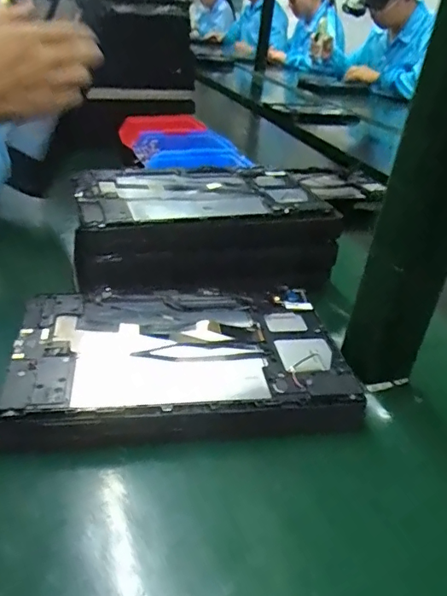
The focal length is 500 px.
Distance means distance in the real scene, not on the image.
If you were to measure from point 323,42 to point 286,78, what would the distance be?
496 mm

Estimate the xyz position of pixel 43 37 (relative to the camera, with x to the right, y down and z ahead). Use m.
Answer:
(-0.177, -0.257, 0.494)

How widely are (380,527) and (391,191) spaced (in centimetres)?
20.9

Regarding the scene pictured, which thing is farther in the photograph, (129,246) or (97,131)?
(97,131)

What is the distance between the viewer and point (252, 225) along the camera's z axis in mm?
452

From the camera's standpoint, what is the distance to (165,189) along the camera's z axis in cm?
53.4

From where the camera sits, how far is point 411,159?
326mm

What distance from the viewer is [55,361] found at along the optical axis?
0.349 metres

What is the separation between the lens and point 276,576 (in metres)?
0.256

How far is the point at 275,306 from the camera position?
0.441 m

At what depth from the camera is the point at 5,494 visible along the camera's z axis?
11.27 inches

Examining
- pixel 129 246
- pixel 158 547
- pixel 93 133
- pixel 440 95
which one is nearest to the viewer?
pixel 158 547

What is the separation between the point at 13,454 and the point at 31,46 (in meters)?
0.381

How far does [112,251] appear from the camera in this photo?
0.441m

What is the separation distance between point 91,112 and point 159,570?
0.782 m

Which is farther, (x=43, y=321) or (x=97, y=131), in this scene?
(x=97, y=131)

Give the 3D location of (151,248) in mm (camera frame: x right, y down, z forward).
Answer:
(-65, -44, 451)

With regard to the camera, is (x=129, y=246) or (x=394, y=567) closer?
(x=394, y=567)

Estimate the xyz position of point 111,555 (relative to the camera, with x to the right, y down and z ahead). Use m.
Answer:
(-0.057, 0.131, 0.257)

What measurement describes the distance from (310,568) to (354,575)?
0.075ft

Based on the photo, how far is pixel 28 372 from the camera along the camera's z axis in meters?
0.336

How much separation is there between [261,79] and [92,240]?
2.478 m

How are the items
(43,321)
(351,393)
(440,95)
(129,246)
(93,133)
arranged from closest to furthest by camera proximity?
(440,95), (351,393), (43,321), (129,246), (93,133)
